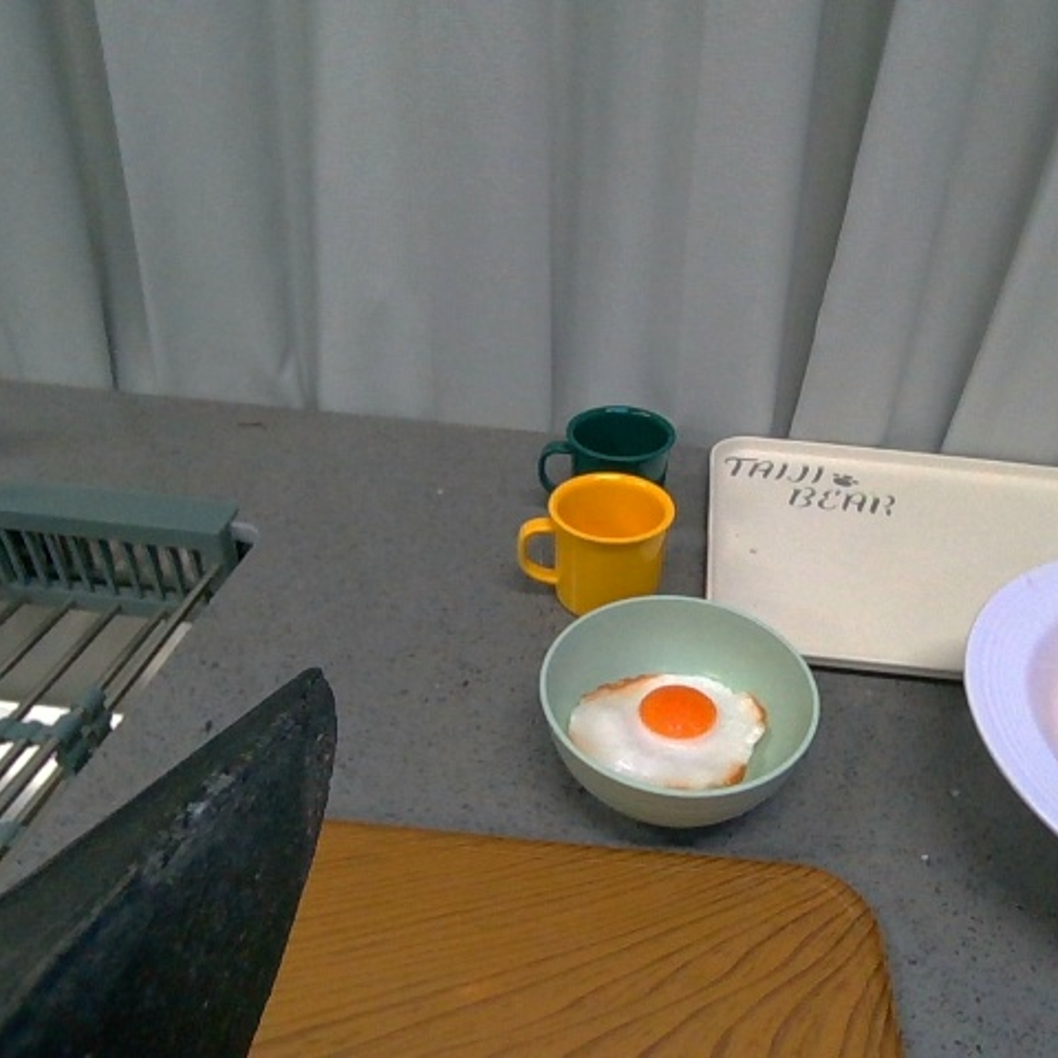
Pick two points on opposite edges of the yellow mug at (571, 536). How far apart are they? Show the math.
Actual span ≈ 8.8 cm
Edges: (522, 526), (662, 557)
Span in the image = sqrt((662 - 522)^2 + (557 - 526)^2) = 143 px
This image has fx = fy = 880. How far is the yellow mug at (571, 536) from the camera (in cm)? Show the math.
Distance from the camera = focal length * actual span / span in the image = 880 * 8.8 / 143 = 54.2 cm
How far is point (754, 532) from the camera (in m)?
0.65
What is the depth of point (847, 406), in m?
0.72
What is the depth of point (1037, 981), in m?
0.37
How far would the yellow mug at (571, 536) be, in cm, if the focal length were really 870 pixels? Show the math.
Distance from the camera = focal length * actual span / span in the image = 870 * 8.8 / 143 = 53.5 cm
